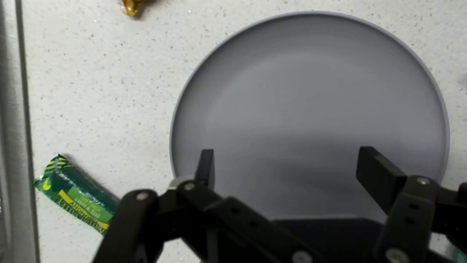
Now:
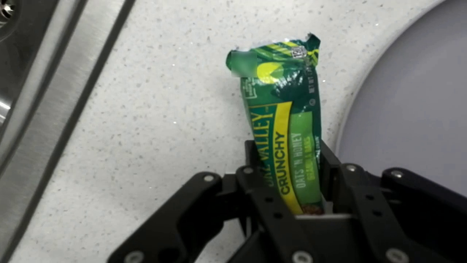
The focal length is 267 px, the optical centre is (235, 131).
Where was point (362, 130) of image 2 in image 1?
[186, 158]
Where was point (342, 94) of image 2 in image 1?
[163, 138]
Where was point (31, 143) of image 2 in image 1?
[9, 229]
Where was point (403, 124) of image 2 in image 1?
[211, 144]
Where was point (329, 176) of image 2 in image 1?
on the gripper
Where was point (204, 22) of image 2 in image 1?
[62, 127]
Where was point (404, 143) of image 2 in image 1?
[218, 156]
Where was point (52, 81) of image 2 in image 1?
[2, 191]
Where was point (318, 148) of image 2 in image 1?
moved
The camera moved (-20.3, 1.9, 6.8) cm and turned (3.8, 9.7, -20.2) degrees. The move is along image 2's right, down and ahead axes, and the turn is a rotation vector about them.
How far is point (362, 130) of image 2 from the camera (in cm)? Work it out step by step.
In image 1: (186, 158)
Lens distortion: small
Corrected for the turn = (186, 158) rotated by (-3.8, -9.7, 20.2) degrees = (128, 150)
Disparity in x = 128 − 362 = -234 px
Pixels from centre = 128 − 235 = -107 px
Depth = (focal length × move right − pixels from centre × move ahead) / disparity = (267 × (-20.3) − (-107) × 6.8) / (-234) = (-5420.1 − (-727.6)) / (-234) = -4692.5 / (-234) = 20.1 cm
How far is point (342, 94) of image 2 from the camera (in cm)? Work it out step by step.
In image 1: (163, 138)
Lens distortion: small
Corrected for the turn = (163, 138) rotated by (-3.8, -9.7, 20.2) degrees = (112, 121)
Disparity in x = 112 − 342 = -230 px
Pixels from centre = 112 − 235 = -123 px
Depth = (focal length × move right − pixels from centre × move ahead) / disparity = (267 × (-20.3) − (-123) × 6.8) / (-230) = (-5420.1 − (-836.4)) / (-230) = -4583.7 / (-230) = 19.9 cm
